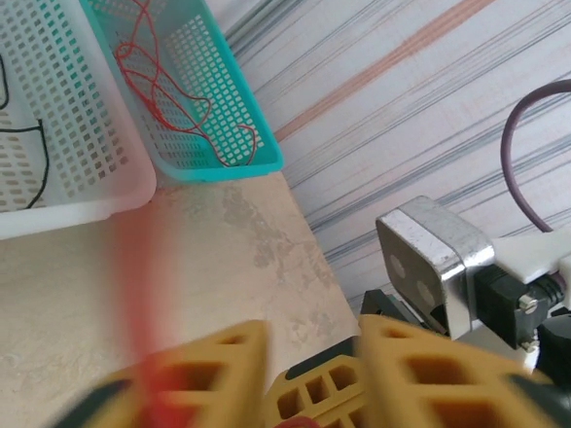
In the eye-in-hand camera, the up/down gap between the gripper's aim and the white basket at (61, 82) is 0.3 inches up.
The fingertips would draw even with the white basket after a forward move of 12.5 inches.
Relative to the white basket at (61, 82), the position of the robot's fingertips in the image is lower.
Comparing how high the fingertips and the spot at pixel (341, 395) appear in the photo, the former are higher.
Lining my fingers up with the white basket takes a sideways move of 9.9 inches left.
